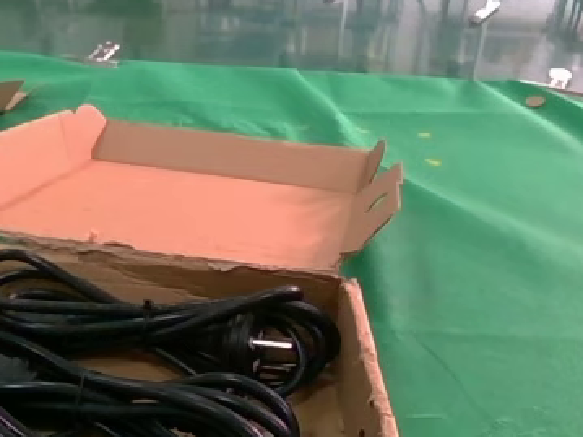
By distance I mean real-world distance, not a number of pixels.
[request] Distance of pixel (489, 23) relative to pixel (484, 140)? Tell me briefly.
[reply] approx 288.5 centimetres
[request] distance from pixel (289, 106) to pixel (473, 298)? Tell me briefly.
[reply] Somewhere around 35.5 centimetres.
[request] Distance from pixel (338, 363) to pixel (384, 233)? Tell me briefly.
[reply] It's about 17.1 centimetres.
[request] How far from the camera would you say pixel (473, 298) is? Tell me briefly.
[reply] It's roughly 44.0 centimetres from the lens.
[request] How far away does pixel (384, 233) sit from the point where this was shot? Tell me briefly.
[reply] It's roughly 50.1 centimetres from the lens.
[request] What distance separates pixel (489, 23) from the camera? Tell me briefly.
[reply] Close to 328.3 centimetres.
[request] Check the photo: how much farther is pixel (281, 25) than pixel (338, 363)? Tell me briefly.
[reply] 276.1 centimetres more distance.
